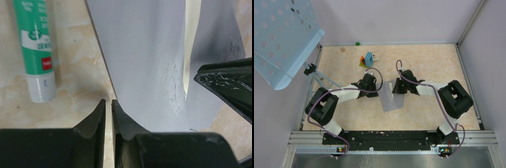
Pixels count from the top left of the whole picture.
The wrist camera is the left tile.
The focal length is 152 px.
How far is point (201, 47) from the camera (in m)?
0.173
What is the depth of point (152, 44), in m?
0.150
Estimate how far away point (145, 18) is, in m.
0.138
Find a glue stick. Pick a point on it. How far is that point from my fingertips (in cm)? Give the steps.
Where the fingertips would meet: pixel (108, 103), depth ≈ 14.9 cm
Glue stick: pixel (36, 52), depth ≈ 10.0 cm
Forward = object depth − fingertip depth = 10.0 − 14.9 = -4.9 cm
Right of the fingertips ≈ -4.8 cm
Down from the fingertips ≈ -4.0 cm
Straight-line distance = √(forward² + right² + down²) = √((-4.9)² + (-4.8)² + (-4.0)²) = 7.9 cm
